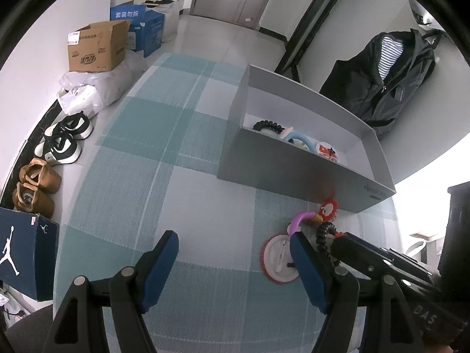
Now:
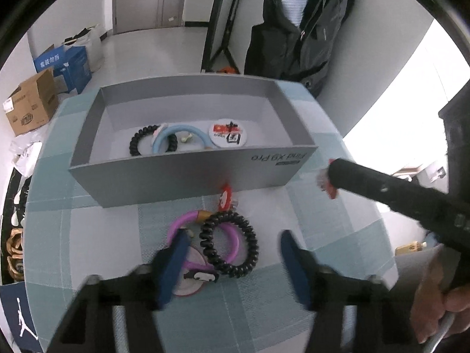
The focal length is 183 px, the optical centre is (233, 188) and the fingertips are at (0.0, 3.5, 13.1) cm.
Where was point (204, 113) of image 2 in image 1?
[312, 130]
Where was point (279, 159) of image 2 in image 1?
[374, 193]
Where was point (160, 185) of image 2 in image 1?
[286, 177]
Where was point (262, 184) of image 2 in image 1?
[348, 207]
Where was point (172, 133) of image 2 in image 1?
[292, 138]
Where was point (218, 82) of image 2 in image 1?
[333, 110]
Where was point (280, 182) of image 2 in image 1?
[356, 210]
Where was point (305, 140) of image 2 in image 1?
[390, 185]
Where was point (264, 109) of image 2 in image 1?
[354, 147]
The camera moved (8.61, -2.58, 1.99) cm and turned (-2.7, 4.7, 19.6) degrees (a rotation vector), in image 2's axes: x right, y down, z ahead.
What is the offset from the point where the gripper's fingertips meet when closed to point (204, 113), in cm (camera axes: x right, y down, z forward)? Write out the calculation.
Match in image 1: (312, 130)
Lens distortion: too large to triangulate
Depth by eye ≈ 18.8 cm
Right of the camera ≈ -3.2 cm
Down from the camera ≈ -8.3 cm
From the fingertips = (right, down, depth) - fingertips = (-3.2, -8.3, 18.8) - (0.0, 3.5, 13.1) = (-3.2, -11.8, 5.7) cm
If I closed now, would that point be between the fingertips? no
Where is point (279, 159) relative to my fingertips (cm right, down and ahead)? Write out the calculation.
Match in image 1: (374, 193)
Lens distortion: too large to triangulate
Depth by eye ≈ 13.2 cm
Right of the camera = (x - centre x) * depth / focal length = (279 - 233) * 13.2 / 183 = 3.3 cm
Down from the camera = (y - centre y) * depth / focal length = (159 - 188) * 13.2 / 183 = -2.1 cm
From the fingertips = (right, down, depth) - fingertips = (3.3, -2.1, 13.2) - (0.0, 3.5, 13.1) = (3.3, -5.6, 0.1) cm
If I closed now, would that point be between the fingertips? no
